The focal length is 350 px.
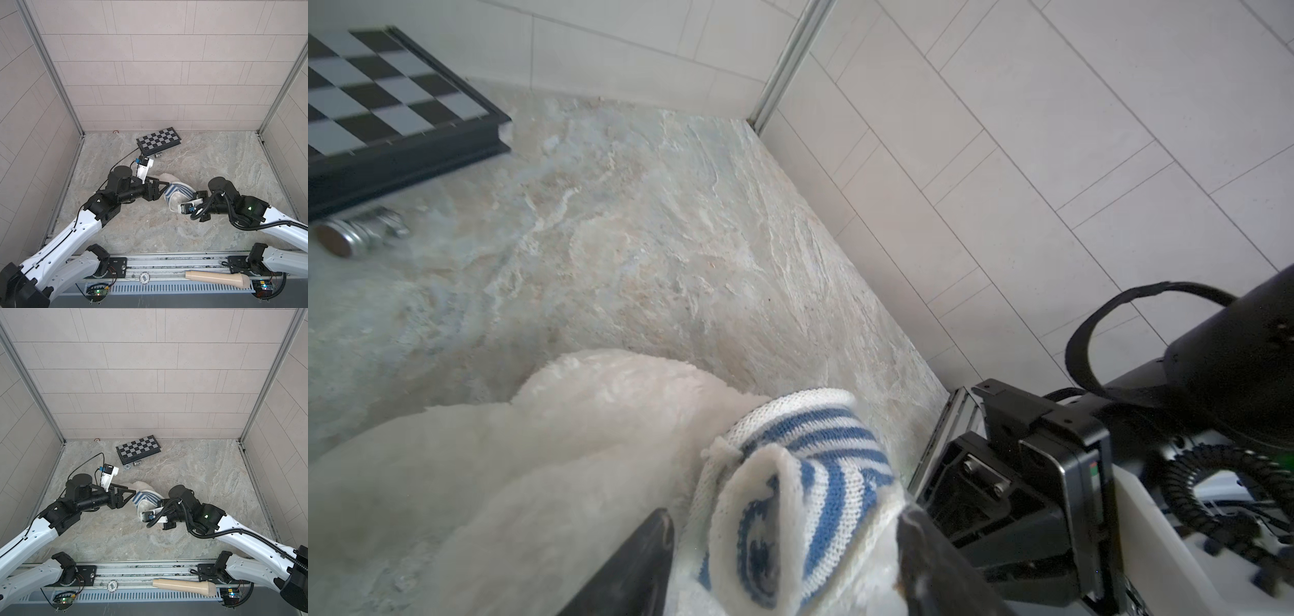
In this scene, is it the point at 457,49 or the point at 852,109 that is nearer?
the point at 457,49

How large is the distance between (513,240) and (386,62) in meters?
0.184

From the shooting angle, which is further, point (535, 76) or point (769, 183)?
point (769, 183)

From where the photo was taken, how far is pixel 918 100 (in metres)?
0.632

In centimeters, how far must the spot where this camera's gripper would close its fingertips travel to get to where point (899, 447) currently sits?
48.4

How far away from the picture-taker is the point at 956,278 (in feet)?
2.255

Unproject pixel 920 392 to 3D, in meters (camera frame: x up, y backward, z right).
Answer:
(-0.114, -0.636, 0.252)

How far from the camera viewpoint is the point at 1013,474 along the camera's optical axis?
171mm

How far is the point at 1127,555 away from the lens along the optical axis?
0.144m

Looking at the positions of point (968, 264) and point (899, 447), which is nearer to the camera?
point (899, 447)

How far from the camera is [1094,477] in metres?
0.149

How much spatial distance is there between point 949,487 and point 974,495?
0.013m

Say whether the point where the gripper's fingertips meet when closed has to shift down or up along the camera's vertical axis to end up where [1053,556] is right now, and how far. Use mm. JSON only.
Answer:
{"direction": "down", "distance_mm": 48}

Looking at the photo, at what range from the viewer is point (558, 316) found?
1.102ft

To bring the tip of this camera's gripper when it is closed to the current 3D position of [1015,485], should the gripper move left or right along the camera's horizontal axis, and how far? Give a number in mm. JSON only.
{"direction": "right", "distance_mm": 112}

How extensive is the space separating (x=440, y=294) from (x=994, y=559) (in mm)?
427

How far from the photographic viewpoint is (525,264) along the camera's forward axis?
343 mm

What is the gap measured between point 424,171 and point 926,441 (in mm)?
703

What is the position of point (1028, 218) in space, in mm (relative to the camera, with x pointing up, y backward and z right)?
(176, -593, 422)

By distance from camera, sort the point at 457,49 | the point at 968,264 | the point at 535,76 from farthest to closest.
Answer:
the point at 968,264 → the point at 535,76 → the point at 457,49

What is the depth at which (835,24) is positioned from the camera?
670 mm

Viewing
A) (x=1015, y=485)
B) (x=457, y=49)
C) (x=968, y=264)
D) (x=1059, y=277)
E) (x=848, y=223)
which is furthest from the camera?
(x=848, y=223)

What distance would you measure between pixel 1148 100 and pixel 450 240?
85.9 centimetres

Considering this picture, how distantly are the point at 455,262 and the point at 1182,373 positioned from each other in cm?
51.0

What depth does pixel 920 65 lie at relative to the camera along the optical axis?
2.017 ft

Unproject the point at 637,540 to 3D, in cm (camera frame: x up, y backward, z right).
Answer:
(-4.6, -7.9, -3.4)

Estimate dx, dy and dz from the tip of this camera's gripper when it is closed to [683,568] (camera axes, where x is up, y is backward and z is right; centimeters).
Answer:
(-2.8, -2.7, -3.5)
